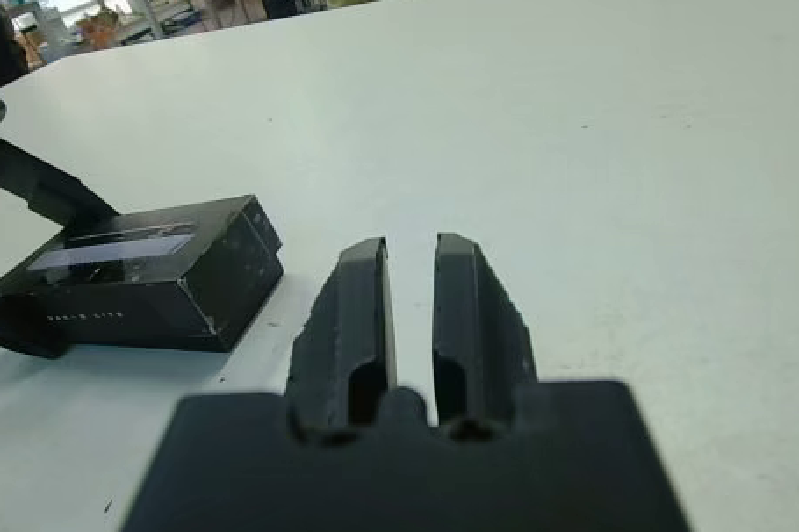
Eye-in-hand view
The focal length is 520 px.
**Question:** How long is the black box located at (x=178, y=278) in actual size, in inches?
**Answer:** Around 3.6 inches

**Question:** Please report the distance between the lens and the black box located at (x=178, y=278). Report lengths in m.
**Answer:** Around 0.172 meters

